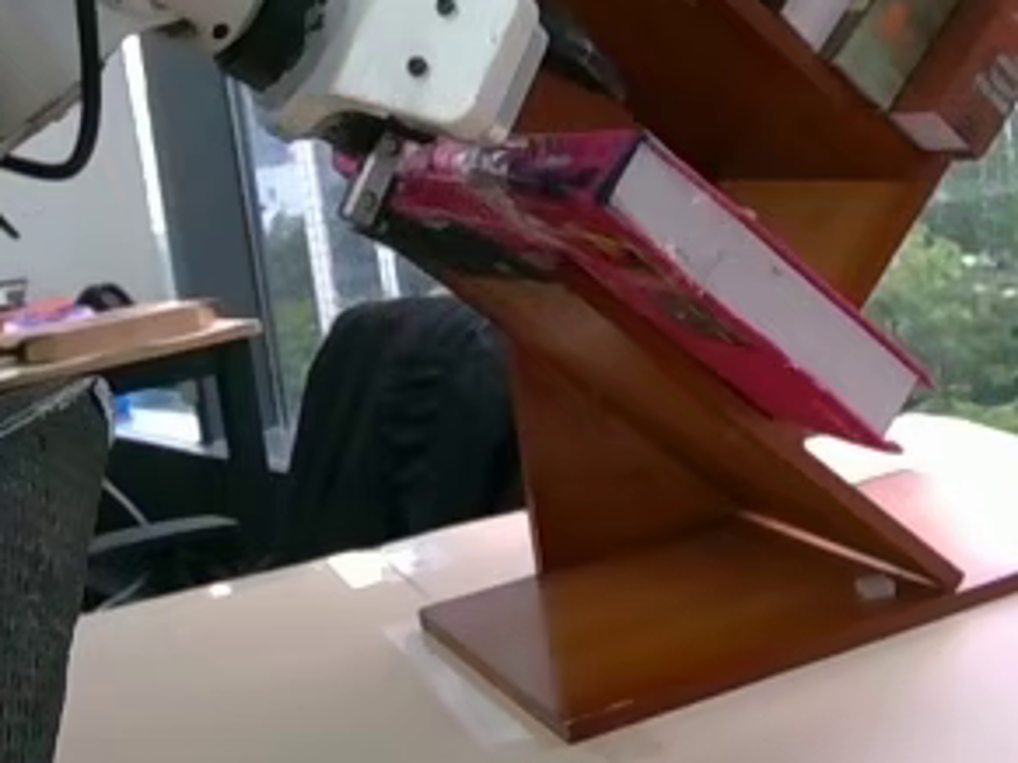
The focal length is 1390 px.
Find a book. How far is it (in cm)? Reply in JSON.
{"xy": [641, 250], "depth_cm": 39.3}
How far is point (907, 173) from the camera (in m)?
0.552
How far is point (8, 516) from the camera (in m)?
0.082
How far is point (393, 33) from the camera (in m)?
0.411
